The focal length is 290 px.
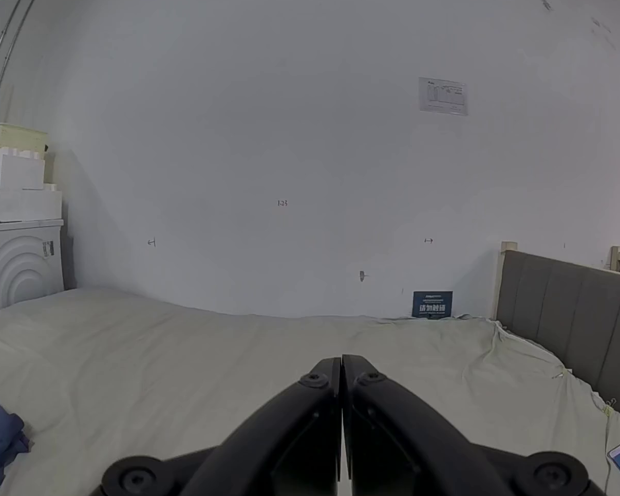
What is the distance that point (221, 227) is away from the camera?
4.040 feet

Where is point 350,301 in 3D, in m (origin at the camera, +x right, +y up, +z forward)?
(0.164, -0.223, 1.195)

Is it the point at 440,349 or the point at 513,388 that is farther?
the point at 440,349

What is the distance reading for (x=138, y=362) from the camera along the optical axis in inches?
27.04

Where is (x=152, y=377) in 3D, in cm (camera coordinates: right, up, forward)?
(-40.2, -32.3, 63.1)

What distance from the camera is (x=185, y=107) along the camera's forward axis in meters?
1.199

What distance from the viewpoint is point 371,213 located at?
1.152 meters

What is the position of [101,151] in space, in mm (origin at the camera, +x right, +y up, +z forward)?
(-1149, 492, 1283)

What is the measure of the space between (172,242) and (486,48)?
5.760 ft

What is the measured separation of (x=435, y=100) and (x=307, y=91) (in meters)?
0.554

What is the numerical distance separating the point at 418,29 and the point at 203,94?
1.050 m

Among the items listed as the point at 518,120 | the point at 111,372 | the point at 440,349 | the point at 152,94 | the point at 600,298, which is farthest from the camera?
the point at 152,94

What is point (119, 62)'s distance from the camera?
48.10 inches

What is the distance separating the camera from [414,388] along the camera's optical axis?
62.3cm

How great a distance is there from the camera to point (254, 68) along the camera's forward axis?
3.751 feet

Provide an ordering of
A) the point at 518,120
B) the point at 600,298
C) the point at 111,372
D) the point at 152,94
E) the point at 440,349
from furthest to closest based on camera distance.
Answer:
the point at 152,94, the point at 518,120, the point at 440,349, the point at 111,372, the point at 600,298

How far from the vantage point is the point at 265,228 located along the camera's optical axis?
1.208 m

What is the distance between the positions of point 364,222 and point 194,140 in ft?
2.758

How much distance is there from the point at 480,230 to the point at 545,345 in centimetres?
58.8

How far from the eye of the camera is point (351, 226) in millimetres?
1167

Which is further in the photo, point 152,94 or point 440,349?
point 152,94

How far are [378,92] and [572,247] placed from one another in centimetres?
120.7

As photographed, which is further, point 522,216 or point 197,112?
point 197,112
